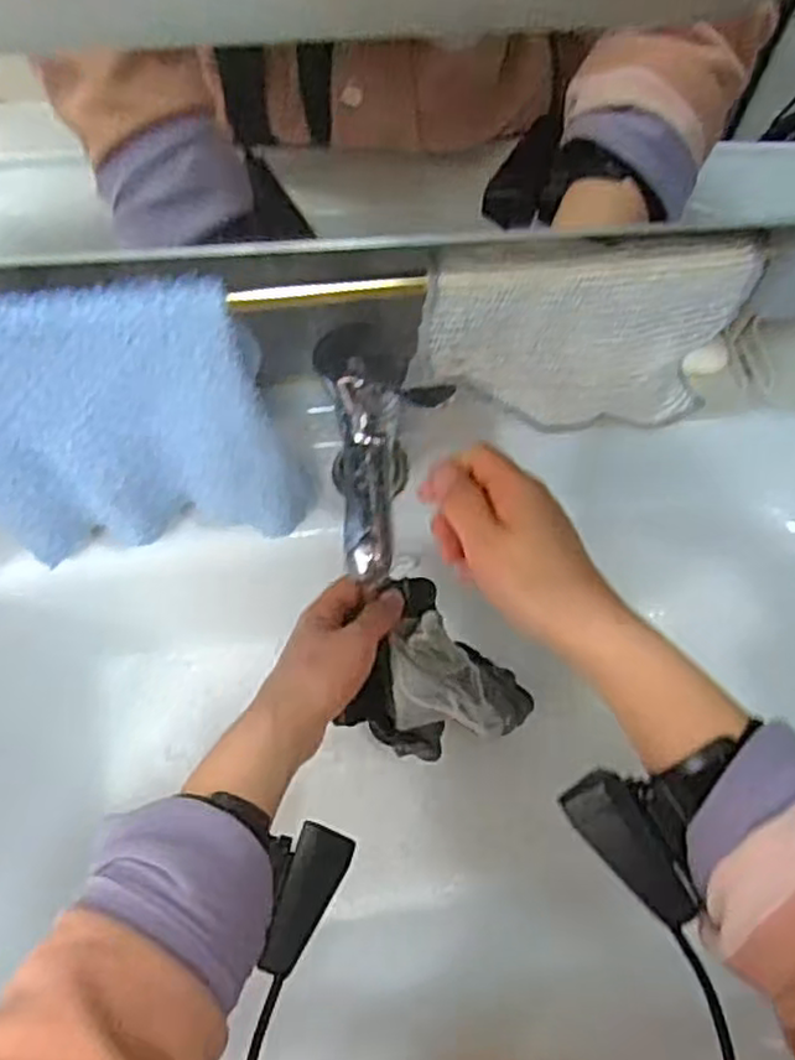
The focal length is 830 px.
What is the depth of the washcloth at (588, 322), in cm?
35.9
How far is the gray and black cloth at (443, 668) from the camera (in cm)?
58.9
